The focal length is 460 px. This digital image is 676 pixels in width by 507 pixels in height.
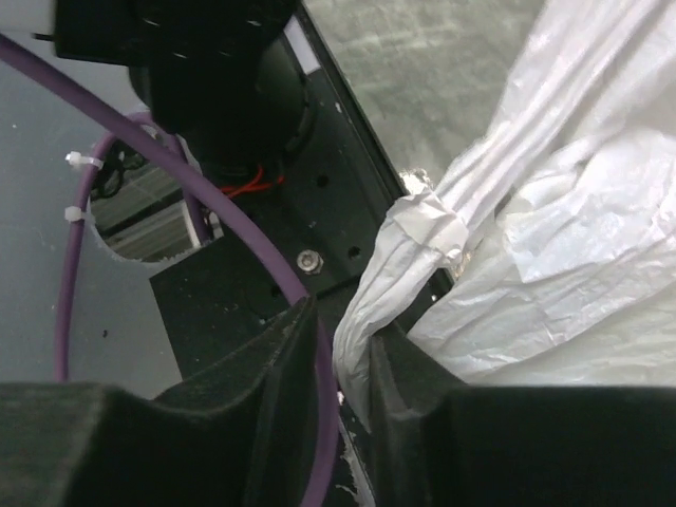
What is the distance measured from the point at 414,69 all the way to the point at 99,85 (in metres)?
0.192

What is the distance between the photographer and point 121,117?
14.9cm

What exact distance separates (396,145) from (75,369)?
197mm

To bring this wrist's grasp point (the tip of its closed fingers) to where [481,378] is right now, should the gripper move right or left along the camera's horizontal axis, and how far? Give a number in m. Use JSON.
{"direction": "right", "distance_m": 0.051}

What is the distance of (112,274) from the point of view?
244mm

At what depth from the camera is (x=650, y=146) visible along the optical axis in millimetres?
171

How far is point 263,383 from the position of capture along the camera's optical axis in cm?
9.0

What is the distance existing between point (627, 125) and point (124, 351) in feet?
0.809

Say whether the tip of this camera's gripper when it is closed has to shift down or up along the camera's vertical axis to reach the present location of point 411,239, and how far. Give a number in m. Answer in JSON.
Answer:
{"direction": "up", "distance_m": 0.022}

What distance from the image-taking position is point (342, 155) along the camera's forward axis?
22.6 centimetres

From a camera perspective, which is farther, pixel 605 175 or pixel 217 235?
pixel 217 235

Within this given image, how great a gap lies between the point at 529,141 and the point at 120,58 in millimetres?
128

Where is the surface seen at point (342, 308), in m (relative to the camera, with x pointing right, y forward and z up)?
(0.002, 0.208, -0.025)

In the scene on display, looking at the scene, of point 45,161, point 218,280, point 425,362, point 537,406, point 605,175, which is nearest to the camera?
point 537,406

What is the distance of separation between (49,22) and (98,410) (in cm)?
13.0

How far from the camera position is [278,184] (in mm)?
229

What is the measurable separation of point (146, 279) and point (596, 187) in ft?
0.691

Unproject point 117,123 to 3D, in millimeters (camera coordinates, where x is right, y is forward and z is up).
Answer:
(-70, 148, 42)

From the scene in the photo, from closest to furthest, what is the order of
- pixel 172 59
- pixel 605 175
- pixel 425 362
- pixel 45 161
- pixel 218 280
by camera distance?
1. pixel 425 362
2. pixel 172 59
3. pixel 605 175
4. pixel 218 280
5. pixel 45 161

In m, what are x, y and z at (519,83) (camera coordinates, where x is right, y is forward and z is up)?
(0.060, 0.147, 0.056)

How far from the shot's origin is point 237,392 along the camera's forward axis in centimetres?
7.7

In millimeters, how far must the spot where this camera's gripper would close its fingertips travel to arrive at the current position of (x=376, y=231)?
70

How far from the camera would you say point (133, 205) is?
0.819 ft

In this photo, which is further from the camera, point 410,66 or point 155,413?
point 410,66

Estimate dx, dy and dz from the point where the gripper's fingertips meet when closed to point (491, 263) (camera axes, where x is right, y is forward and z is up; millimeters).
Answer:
(52, 5, 15)

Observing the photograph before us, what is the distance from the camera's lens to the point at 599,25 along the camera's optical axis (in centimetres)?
14.7

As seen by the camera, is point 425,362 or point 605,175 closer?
point 425,362
